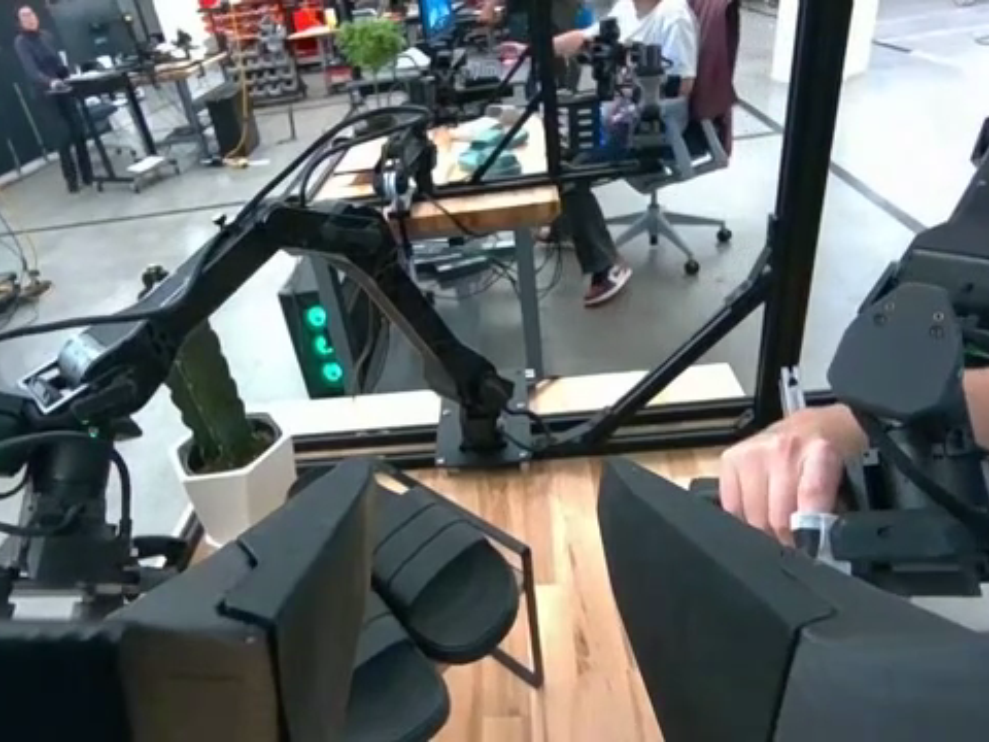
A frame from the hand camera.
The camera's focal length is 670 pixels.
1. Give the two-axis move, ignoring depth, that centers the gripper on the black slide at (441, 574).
Correction is 0.4 inches left and 10.1 inches down.
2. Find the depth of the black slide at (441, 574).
19.8 inches, roughly.
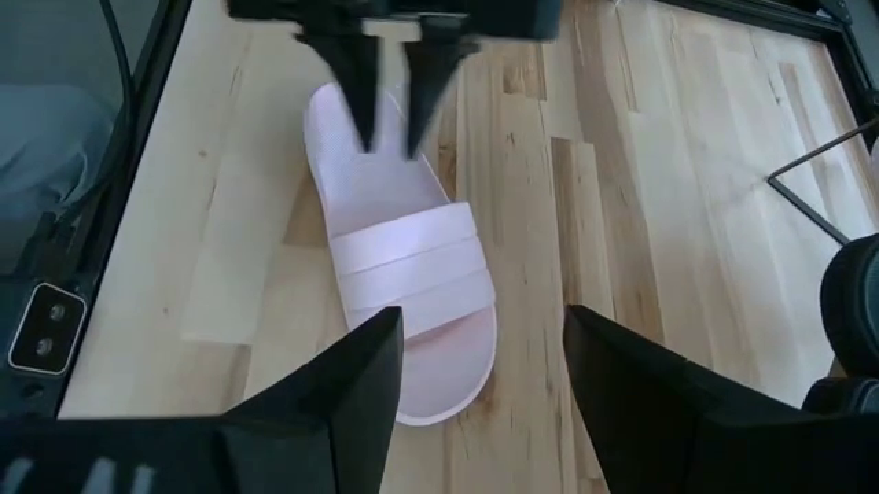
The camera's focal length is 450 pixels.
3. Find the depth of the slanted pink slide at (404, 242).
10.3 inches, roughly.
